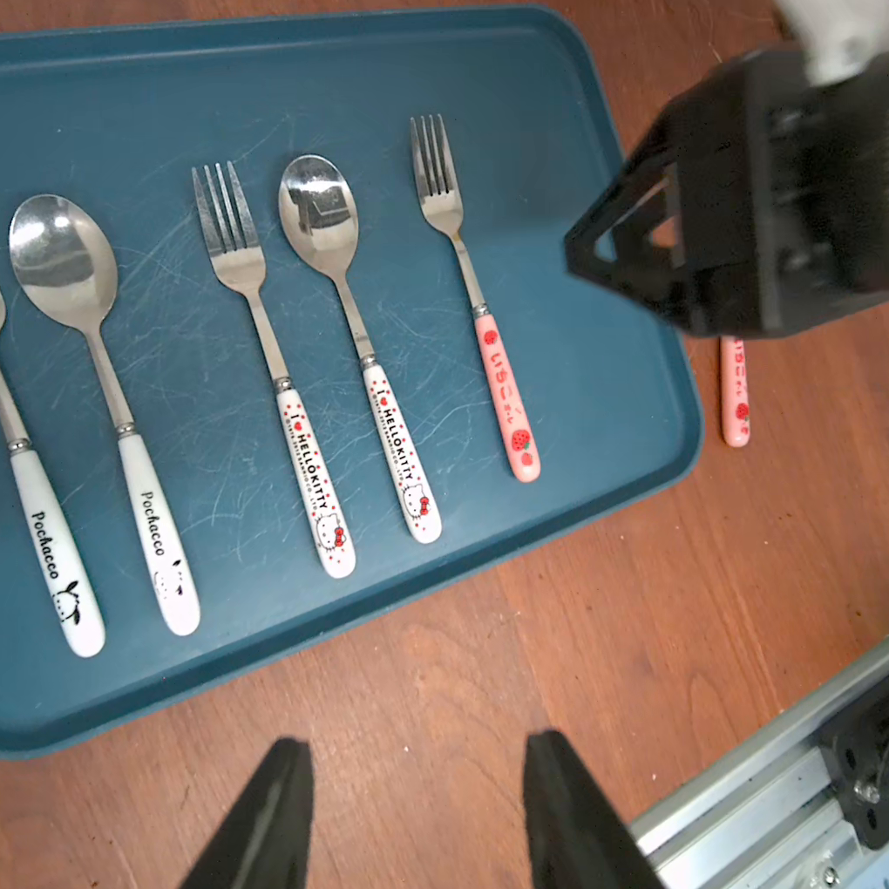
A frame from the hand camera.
quick check: the blue tray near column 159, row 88 left or right of the tool tip
=> left
In the direction the fingers point, how far is the blue tray ahead of the jaws? Give it in centimetres.
=> 24.2
Tell me the up/down offset of the blue tray relative to the end effector's line of sight in the wrist image. Give it in centimetres.
=> up by 9.1
